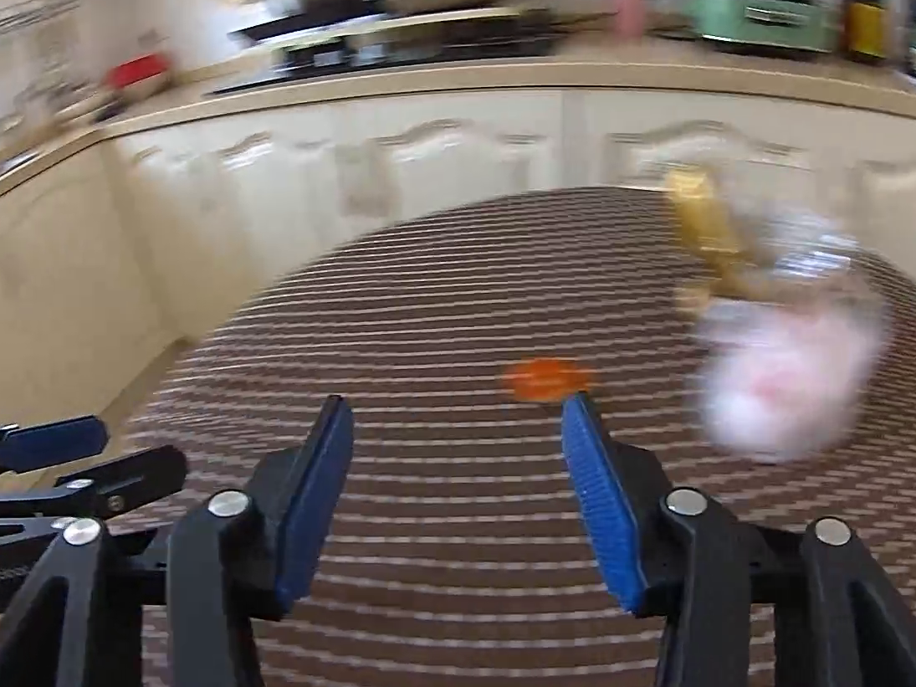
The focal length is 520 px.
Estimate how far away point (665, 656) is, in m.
0.05
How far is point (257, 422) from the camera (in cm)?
27.3
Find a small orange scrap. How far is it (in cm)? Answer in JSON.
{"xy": [549, 380], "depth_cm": 27.5}
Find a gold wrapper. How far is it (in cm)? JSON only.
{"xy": [701, 223], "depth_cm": 25.4}
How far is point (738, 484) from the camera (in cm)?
19.6
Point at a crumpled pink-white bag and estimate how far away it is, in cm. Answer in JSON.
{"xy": [789, 393], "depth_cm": 19.6}
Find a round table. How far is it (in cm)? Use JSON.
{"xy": [472, 595], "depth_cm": 17.5}
